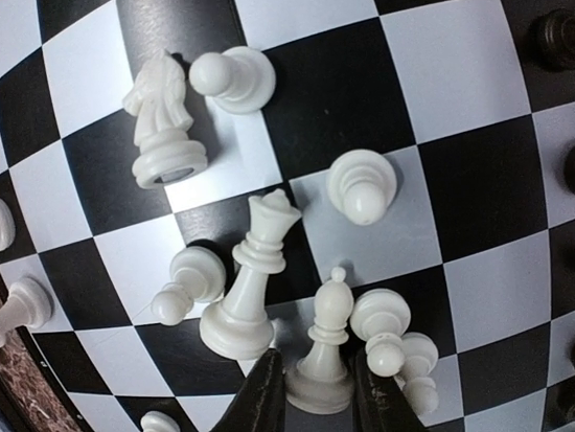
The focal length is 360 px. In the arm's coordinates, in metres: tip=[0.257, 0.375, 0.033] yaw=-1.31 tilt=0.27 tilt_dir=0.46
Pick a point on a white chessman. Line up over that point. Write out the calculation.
White chessman: pixel (319, 382)
Going straight down, the gripper lands at: (319, 364)
Gap right in the picture ≈ 0.000 m
Gap up in the picture ≈ 0.005 m, after correcting for the viewing angle (in raw pixels, the point is below the landing spot)
Picture right, in the arm's axes = (cos(yaw), sin(yaw)) = (cos(-1.31), sin(-1.31)) = (0.258, -0.966)
Picture up, in the arm's axes = (-sin(yaw), cos(yaw)) = (0.966, 0.258)
Move = gap right × picture right + gap up × picture up = 0.000 × (0.258, -0.966) + 0.005 × (0.966, 0.258) = (0.005, 0.001) m
New position = tip + move = (0.257, 0.375) + (0.005, 0.001) = (0.262, 0.376) m
Distance to move = √(0.005² + 0.001²) = 0.005 m
Lined up before moving (within 0.02 m)? 0.005 < 0.02, so yes
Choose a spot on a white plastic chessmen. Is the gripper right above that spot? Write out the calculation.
White plastic chessmen: pixel (235, 326)
Going straight down, the gripper lands at: (319, 364)
Gap right in the picture ≈ -0.020 m
Gap up in the picture ≈ 0.020 m
Picture right, in the arm's axes = (cos(yaw), sin(yaw)) = (cos(-1.31), sin(-1.31)) = (0.258, -0.966)
Picture up, in the arm's axes = (-sin(yaw), cos(yaw)) = (0.966, 0.258)
Move = gap right × picture right + gap up × picture up = -0.020 × (0.258, -0.966) + 0.020 × (0.966, 0.258) = (0.014, 0.024) m
New position = tip + move = (0.257, 0.375) + (0.014, 0.024) = (0.271, 0.399) m
Distance to move = √(0.014² + 0.024²) = 0.028 m
Lined up (within 0.02 m)? 0.028 ≥ 0.02, so no
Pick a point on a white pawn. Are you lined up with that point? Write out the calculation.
White pawn: pixel (198, 274)
Going straight down, the gripper lands at: (319, 364)
Gap right in the picture ≈ -0.030 m
Gap up in the picture ≈ 0.031 m
Picture right, in the arm's axes = (cos(yaw), sin(yaw)) = (cos(-1.31), sin(-1.31)) = (0.258, -0.966)
Picture up, in the arm's axes = (-sin(yaw), cos(yaw)) = (0.966, 0.258)
Move = gap right × picture right + gap up × picture up = -0.030 × (0.258, -0.966) + 0.031 × (0.966, 0.258) = (0.022, 0.037) m
New position = tip + move = (0.257, 0.375) + (0.022, 0.037) = (0.279, 0.412) m
Distance to move = √(0.022² + 0.037²) = 0.043 m
Lined up (within 0.02 m)? 0.043 ≥ 0.02, so no
